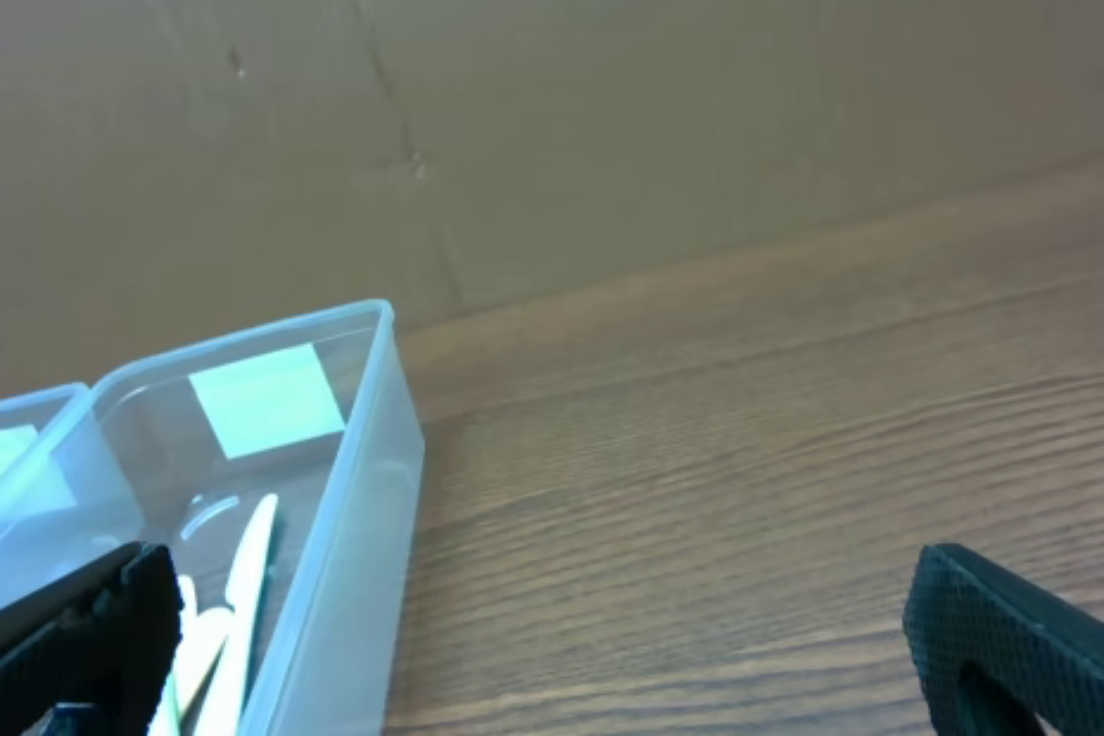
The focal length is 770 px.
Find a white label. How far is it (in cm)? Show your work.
Position in the image: (267, 395)
Opposite edges: (207, 417), (329, 385)
Size in pixels = sqrt((329 - 207)^2 + (417 - 385)^2) = 126 px
Physical size ≈ 8.0 cm
Distance = focal length * physical size / size in pixels = 770 * 8.0 / 126 = 48.9 cm
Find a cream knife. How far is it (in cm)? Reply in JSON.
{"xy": [245, 578], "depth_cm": 40.7}
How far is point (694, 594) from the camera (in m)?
0.324
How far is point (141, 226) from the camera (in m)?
0.616
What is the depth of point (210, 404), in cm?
47.3
